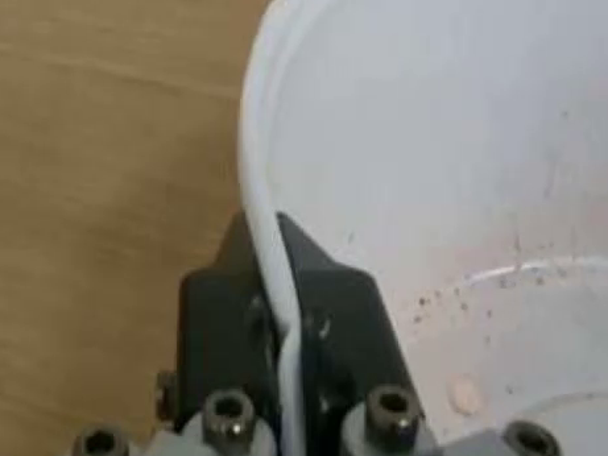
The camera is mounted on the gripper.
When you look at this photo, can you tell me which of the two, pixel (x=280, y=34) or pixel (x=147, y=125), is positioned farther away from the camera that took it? Pixel (x=147, y=125)
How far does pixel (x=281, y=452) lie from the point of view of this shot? Around 4.1 in
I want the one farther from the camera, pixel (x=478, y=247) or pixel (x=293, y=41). Pixel (x=478, y=247)
